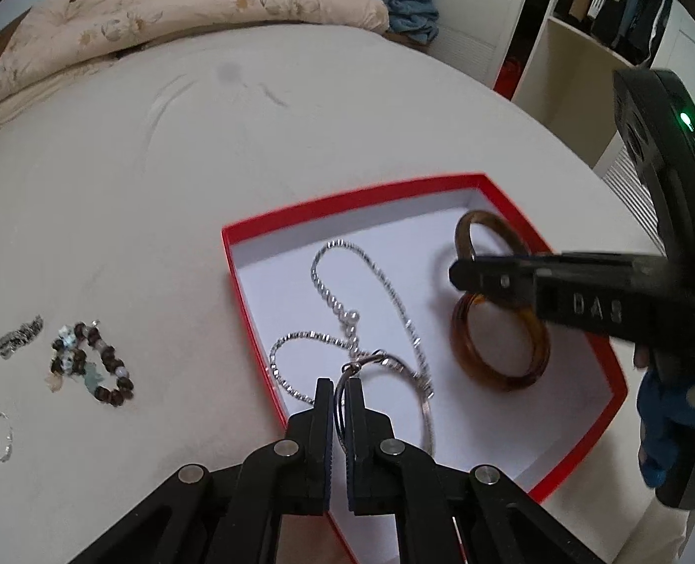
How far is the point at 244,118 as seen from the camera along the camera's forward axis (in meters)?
0.309

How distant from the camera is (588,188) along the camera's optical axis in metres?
0.374

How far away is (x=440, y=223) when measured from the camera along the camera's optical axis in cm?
22.8

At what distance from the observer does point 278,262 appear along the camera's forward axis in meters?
0.191

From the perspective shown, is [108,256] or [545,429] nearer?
[545,429]

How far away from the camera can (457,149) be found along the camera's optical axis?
325 mm

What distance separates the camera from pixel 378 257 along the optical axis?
7.98 inches

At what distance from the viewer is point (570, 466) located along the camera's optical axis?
11.8 cm

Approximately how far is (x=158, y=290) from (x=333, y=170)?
0.578ft

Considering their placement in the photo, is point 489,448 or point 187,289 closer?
point 489,448

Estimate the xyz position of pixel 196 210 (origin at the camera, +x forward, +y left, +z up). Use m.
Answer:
(0.216, 0.118, 0.058)

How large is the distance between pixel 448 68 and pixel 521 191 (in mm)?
567

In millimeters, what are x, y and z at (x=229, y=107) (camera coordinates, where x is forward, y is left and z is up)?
(327, 147, 227)

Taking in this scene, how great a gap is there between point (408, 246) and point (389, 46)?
2.677ft

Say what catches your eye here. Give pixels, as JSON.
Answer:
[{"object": "thin silver hoop", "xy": [423, 403]}, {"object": "silver chain", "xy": [331, 288]}, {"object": "rolled quilt", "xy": [173, 26]}, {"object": "beaded bracelet", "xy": [88, 363]}, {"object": "amber bangle", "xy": [500, 383]}, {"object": "wardrobe", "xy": [604, 31]}]

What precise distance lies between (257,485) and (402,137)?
1.140 feet

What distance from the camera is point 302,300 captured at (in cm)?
18.0

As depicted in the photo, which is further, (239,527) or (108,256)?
(108,256)
